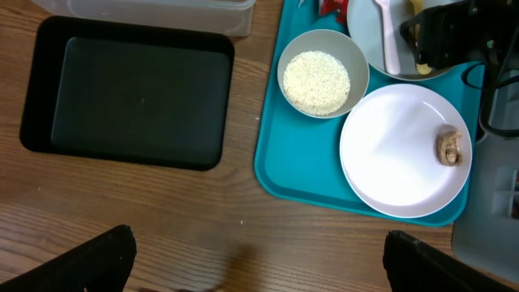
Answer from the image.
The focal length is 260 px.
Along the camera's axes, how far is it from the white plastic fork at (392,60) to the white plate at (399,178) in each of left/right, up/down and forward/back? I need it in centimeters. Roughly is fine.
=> 1 cm to the right, then 17 cm down, then 1 cm back
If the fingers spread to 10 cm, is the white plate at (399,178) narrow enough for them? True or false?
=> False
